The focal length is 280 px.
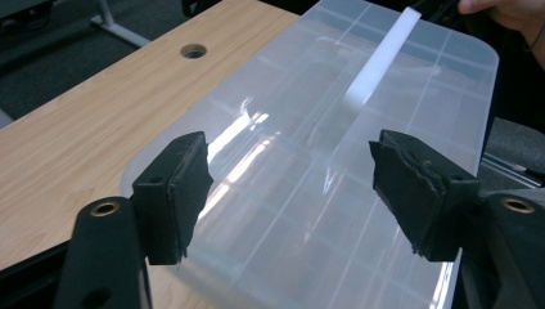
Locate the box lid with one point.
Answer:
[334,169]

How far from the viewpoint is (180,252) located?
7.7 cm

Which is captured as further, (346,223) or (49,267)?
(346,223)

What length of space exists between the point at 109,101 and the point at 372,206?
41.8 cm

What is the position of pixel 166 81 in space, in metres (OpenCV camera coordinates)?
(-0.180, -0.124, 0.473)

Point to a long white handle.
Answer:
(378,66)

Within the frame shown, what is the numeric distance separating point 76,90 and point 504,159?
1.52 meters

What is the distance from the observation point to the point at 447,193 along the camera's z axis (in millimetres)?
69

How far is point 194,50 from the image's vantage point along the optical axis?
0.54 meters

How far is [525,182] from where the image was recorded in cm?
113.2

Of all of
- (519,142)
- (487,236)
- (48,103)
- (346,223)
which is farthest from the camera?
(519,142)

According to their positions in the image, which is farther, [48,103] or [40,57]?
[40,57]

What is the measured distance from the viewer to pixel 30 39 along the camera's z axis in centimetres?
156.2

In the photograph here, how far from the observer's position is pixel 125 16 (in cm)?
178.1

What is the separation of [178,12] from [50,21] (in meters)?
0.75

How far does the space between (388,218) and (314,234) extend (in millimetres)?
95

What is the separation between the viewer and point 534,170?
1.16 meters

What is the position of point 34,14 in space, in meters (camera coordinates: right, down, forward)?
(-1.426, -0.836, 1.658)

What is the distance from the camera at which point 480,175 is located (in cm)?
114.7
